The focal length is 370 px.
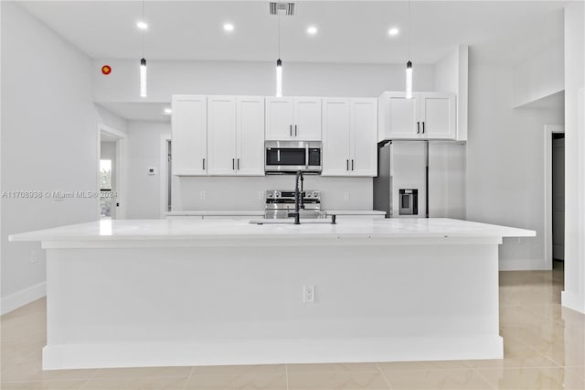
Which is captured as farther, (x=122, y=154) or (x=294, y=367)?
(x=122, y=154)

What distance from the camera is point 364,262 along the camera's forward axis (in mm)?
2410

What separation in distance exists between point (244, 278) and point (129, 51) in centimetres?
366

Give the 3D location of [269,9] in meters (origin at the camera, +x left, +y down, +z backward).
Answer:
(0.22, -1.78, -3.53)

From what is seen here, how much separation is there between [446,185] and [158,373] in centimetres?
398

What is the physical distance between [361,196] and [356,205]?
152 mm

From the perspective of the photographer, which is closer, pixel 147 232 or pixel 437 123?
pixel 147 232

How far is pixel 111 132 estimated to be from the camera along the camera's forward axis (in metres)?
5.32

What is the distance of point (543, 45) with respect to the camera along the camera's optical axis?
4.41 metres

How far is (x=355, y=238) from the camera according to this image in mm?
2357

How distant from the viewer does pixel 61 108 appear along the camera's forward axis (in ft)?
13.8

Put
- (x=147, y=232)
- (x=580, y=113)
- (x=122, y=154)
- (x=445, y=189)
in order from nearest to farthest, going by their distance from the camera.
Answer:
1. (x=147, y=232)
2. (x=580, y=113)
3. (x=445, y=189)
4. (x=122, y=154)

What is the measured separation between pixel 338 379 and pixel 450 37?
12.7ft

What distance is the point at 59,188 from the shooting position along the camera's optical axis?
13.6 ft

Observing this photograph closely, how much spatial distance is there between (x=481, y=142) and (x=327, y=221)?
10.6 ft

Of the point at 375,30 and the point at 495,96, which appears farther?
the point at 495,96

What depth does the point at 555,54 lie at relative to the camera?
14.4 ft

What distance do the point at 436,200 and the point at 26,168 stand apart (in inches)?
182

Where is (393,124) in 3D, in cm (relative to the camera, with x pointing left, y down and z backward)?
(-128, -88, -463)

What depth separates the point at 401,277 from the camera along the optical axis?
2.43 meters

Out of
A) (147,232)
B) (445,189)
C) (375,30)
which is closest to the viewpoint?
(147,232)

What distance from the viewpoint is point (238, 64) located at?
16.4 ft

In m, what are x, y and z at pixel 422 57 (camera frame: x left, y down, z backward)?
(-1.71, -1.81, -4.82)
